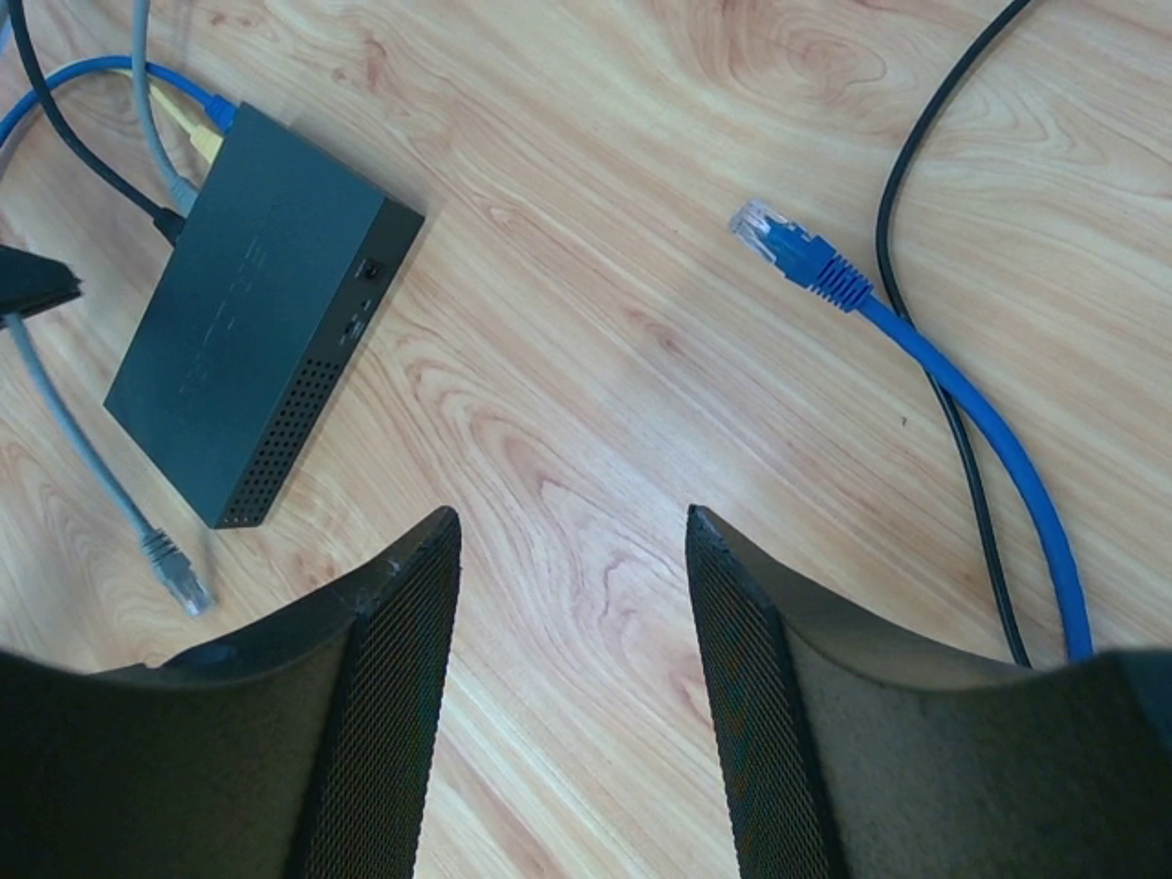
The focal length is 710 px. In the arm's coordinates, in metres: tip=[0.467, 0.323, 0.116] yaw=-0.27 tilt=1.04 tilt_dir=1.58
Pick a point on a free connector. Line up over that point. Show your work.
Free connector: pixel (779, 235)
Where the gripper would land: (695, 527)
Offset right in the image: about 0.035 m
Offset up in the image: about 0.082 m
Image right, in the arm's axes = (cos(yaw), sin(yaw)) = (cos(-0.27), sin(-0.27)) = (0.964, -0.267)
Image up, in the arm's axes = (-sin(yaw), cos(yaw)) = (0.267, 0.964)
Move = offset right * image right + offset up * image up = 0.035 * (0.964, -0.267) + 0.082 * (0.267, 0.964) = (0.056, 0.070) m
Target = tip + move = (0.467, 0.323) + (0.056, 0.070) = (0.523, 0.393) m
Distance to move = sqrt(0.056^2 + 0.070^2) = 0.090 m
Lined up before the move (within 0.02 m)? 0.090 >= 0.02, so no
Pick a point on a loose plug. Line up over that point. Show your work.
Loose plug: pixel (180, 572)
Where the gripper would land: (695, 527)
Offset right in the image: about -0.243 m
Offset up in the image: about -0.022 m
Image right, in the arm's axes = (cos(yaw), sin(yaw)) = (cos(-0.27), sin(-0.27)) = (0.964, -0.267)
Image up, in the arm's axes = (-sin(yaw), cos(yaw)) = (0.267, 0.964)
Move = offset right * image right + offset up * image up = -0.243 * (0.964, -0.267) + (-0.022) * (0.267, 0.964) = (-0.240, 0.044) m
Target = tip + move = (0.467, 0.323) + (-0.240, 0.044) = (0.227, 0.367) m
Distance to move = sqrt((-0.240)^2 + 0.044^2) = 0.244 m
Lined up before the move (within 0.02 m)? 0.244 >= 0.02, so no
